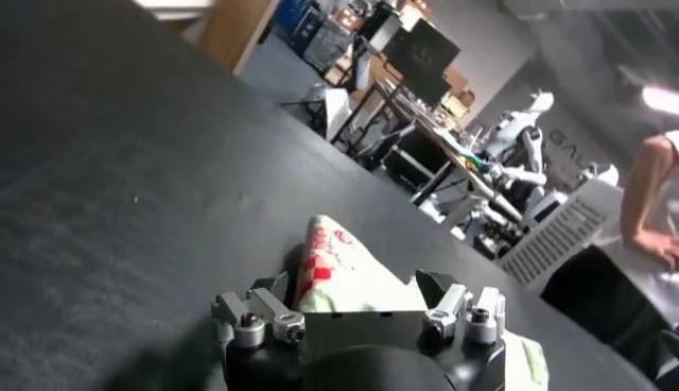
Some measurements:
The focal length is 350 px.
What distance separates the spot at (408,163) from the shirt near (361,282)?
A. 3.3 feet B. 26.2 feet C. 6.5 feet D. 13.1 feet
D
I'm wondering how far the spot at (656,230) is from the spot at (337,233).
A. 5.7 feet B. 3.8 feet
B
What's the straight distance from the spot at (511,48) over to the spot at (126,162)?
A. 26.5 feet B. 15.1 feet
A
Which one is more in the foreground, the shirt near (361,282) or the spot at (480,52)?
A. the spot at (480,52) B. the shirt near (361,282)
B
